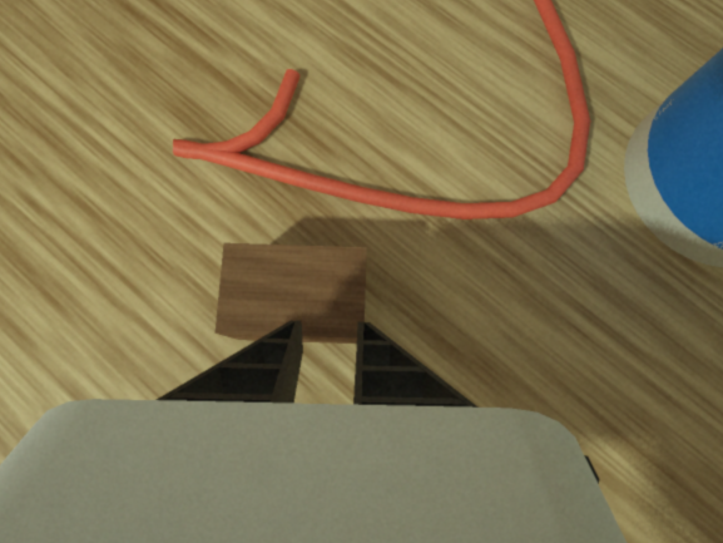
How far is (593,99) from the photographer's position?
0.618ft

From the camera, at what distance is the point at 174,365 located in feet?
0.54

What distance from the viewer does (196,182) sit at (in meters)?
0.18

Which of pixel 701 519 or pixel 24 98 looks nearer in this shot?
pixel 701 519

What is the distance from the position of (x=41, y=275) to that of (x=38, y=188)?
0.03 m

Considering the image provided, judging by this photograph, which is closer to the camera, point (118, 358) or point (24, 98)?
point (118, 358)

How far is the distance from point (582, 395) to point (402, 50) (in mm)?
146

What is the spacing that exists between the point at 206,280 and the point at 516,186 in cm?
12.0

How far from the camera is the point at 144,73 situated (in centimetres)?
18.8

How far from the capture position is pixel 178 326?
0.17m

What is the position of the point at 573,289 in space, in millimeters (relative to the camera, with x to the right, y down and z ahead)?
(76, 6, 173)

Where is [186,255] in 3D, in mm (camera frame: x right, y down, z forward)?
(-64, -6, 173)

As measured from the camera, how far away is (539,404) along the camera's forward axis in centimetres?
16.4

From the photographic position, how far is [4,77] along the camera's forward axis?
18.7 centimetres

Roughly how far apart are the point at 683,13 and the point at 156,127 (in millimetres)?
218

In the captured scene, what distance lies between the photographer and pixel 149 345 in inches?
6.56

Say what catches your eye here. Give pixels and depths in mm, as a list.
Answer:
- block (292,291): 142 mm
